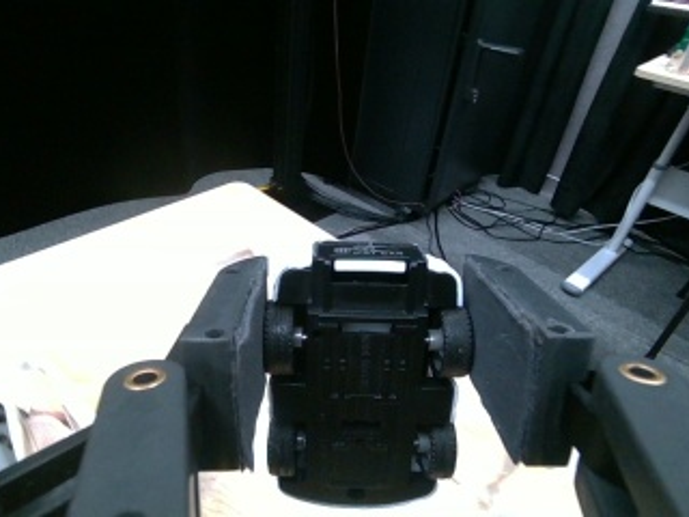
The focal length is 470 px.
What's the as-the-crow-flies distance from pixel <3, 240> to pixel <380, 194>? (Unit: feet)
Answer:
~4.4 ft
How far would I have to move to get from pixel <93, 306> to pixel <306, 110> in a straight line? (Unit: feet)
Answer:
~4.5 ft
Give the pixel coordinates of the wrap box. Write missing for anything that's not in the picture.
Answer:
missing
Please compare pixel <662, 246> and the toy car and say which is nearer to the camera. Write missing for anything that's not in the picture.
Answer:
the toy car
